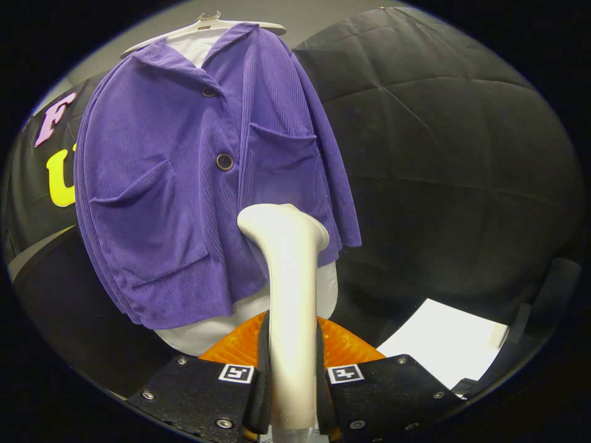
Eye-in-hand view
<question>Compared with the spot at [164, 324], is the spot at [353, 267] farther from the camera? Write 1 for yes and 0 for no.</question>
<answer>1</answer>
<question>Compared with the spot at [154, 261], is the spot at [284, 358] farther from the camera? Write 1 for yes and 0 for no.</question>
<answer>0</answer>
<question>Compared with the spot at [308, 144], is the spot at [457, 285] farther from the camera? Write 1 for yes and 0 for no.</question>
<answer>1</answer>
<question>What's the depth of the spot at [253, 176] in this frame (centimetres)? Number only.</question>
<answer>23</answer>
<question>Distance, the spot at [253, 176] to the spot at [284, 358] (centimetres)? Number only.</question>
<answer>21</answer>
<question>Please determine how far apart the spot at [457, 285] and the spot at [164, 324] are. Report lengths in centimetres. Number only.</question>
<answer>75</answer>
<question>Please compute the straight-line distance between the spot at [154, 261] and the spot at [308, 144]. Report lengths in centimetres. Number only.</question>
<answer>27</answer>
